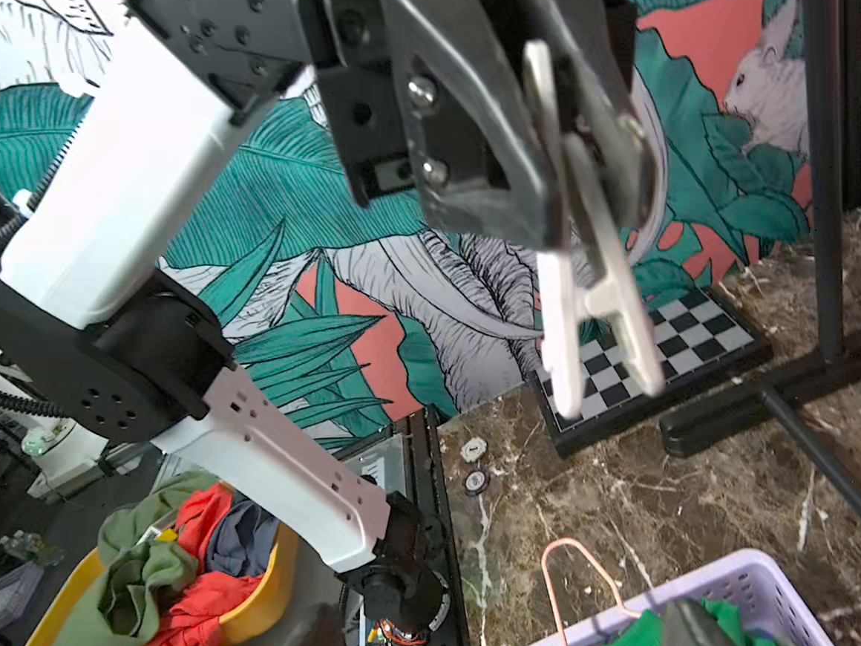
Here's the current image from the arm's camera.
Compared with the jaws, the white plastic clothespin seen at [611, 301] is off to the right.
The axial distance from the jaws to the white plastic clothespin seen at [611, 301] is 40 millimetres.
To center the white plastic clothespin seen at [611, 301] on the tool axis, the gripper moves 25 millimetres to the right and 46 millimetres up.
